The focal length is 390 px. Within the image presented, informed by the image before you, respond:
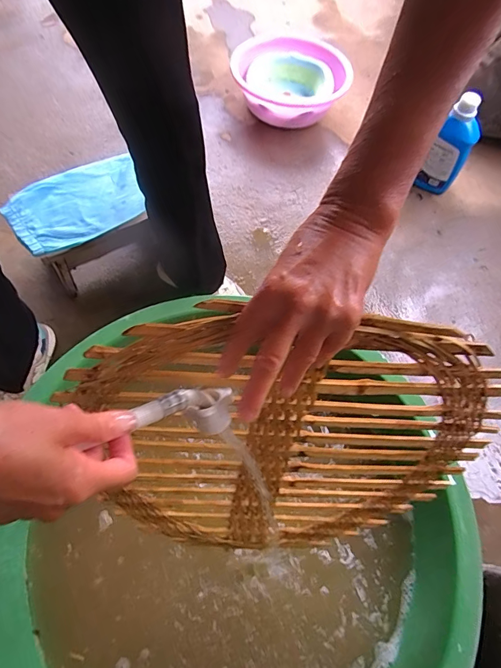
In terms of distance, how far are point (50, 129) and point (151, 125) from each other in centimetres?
89.4

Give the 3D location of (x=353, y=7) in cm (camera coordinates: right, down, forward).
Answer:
(45.7, -144.7, 174.8)

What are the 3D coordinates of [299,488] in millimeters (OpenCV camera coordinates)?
(64, 203, 518)

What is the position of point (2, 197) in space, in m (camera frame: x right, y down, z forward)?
(-0.686, -0.378, 1.089)

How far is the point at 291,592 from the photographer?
63.5 centimetres

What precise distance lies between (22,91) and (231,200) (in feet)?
2.718

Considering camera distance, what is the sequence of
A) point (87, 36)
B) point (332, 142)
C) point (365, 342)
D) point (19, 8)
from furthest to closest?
1. point (19, 8)
2. point (332, 142)
3. point (87, 36)
4. point (365, 342)

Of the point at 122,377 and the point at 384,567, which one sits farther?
the point at 384,567

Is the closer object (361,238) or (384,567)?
(361,238)

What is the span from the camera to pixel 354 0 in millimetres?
1786

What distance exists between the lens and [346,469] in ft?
1.617

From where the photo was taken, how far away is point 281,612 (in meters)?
0.619

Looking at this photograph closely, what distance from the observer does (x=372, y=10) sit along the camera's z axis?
1738 mm

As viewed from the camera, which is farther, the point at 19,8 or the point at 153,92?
the point at 19,8

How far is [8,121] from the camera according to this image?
1.225m

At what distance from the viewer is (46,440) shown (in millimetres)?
233

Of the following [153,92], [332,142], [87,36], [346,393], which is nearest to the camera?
[346,393]

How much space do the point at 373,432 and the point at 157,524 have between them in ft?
1.097

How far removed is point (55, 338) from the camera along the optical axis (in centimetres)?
87.7

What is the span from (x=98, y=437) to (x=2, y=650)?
1.551 ft

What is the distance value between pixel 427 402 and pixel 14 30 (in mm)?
2027

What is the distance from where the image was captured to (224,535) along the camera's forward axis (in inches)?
22.86

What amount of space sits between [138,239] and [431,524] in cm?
88.8
